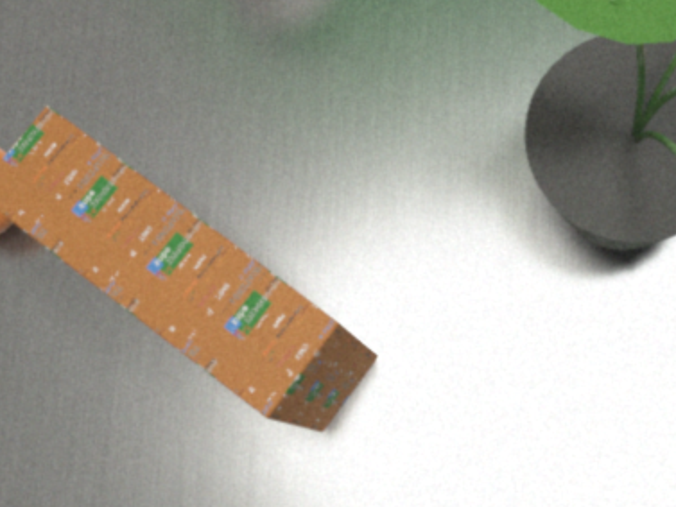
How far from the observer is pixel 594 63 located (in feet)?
2.159

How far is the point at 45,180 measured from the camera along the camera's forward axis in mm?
653

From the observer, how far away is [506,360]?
2.452 feet

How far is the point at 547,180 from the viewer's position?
64.9 centimetres

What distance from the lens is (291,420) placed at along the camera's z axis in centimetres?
65.7

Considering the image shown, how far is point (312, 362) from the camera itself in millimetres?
615

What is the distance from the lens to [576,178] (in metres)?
0.647
